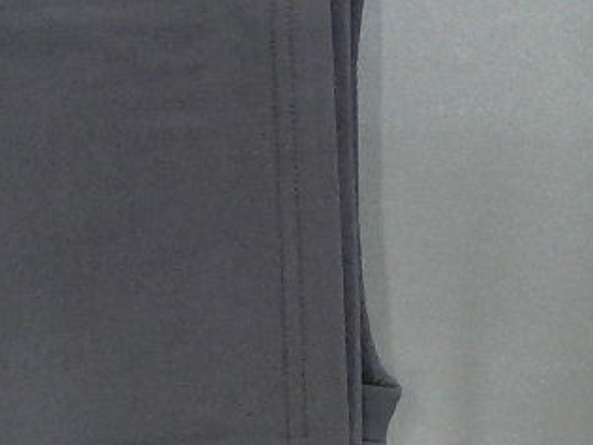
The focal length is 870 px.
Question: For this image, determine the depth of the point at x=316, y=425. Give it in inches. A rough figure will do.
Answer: 11 inches.

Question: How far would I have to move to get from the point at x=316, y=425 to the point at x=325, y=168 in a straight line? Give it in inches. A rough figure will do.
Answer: 3 inches.

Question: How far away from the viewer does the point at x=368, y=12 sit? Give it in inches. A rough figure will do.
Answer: 12 inches.

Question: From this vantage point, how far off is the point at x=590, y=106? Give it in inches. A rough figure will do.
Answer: 12 inches.

